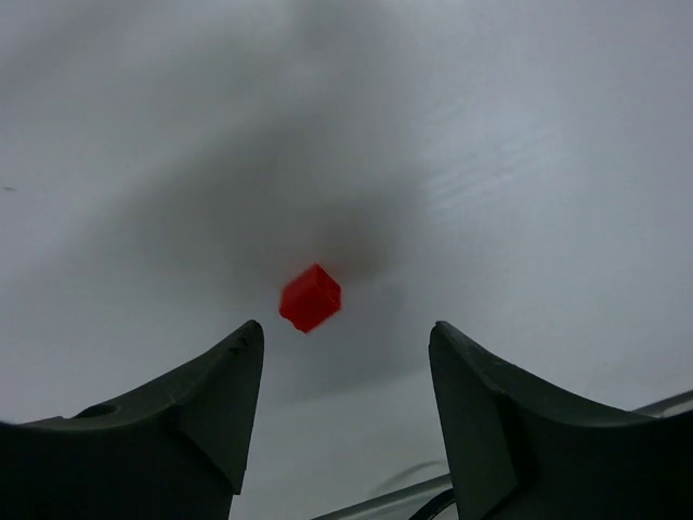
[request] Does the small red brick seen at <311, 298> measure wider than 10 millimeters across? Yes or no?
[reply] Yes.
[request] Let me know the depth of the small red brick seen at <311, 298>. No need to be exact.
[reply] 0.17 meters.
